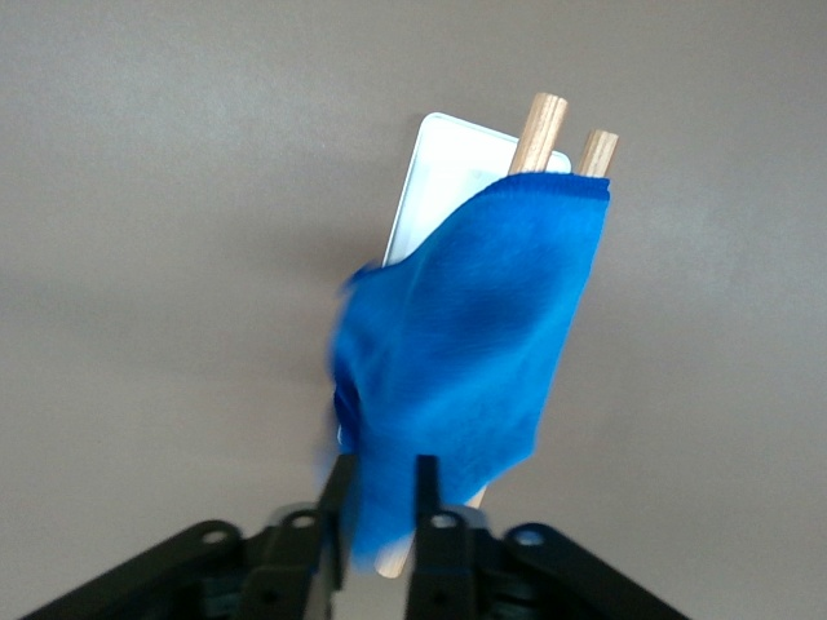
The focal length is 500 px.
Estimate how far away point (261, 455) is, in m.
0.363
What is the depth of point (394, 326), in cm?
16.4
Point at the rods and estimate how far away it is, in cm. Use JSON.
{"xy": [542, 127], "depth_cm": 20.6}
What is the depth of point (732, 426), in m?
0.415
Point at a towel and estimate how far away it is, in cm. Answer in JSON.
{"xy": [473, 348], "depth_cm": 15.7}
